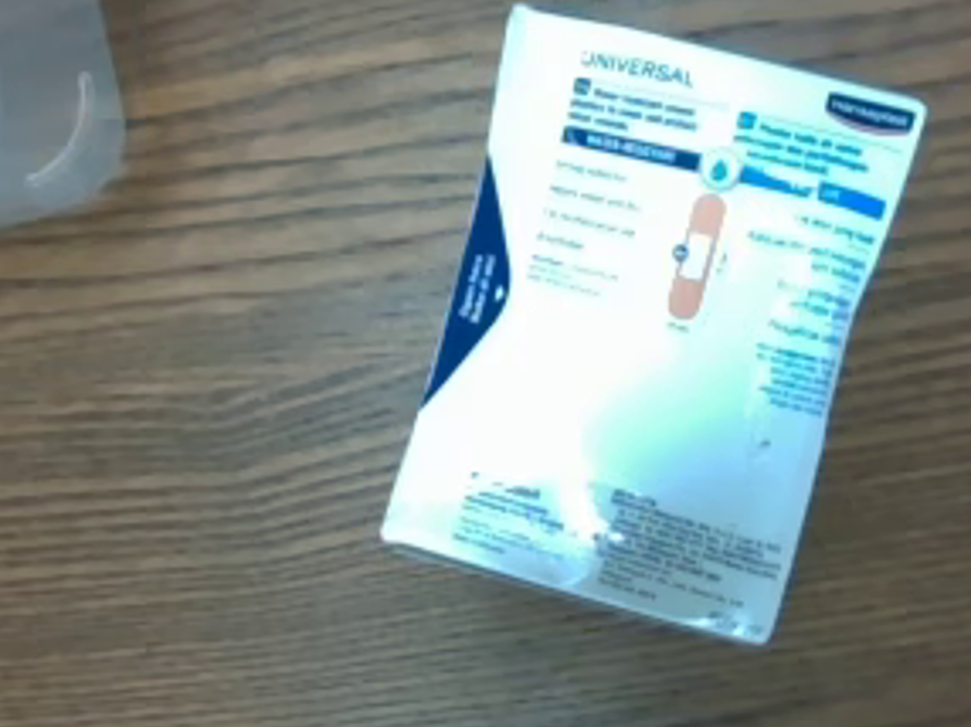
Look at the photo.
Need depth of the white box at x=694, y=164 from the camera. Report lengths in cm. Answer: about 20.6 centimeters
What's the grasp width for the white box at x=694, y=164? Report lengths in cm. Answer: about 7.3 centimeters
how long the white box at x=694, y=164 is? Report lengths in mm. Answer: about 106 millimeters
